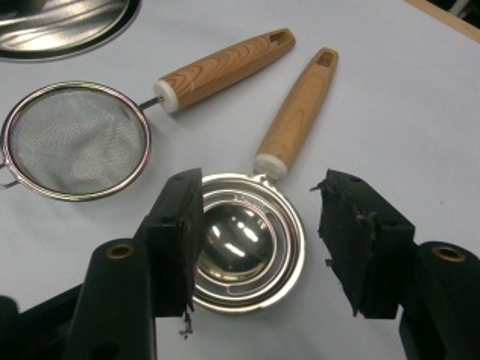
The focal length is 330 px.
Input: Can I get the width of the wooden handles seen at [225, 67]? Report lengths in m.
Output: Best guess: 0.023 m.
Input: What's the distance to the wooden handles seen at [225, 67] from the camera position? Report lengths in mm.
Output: The wooden handles seen at [225, 67] sits about 208 mm away.
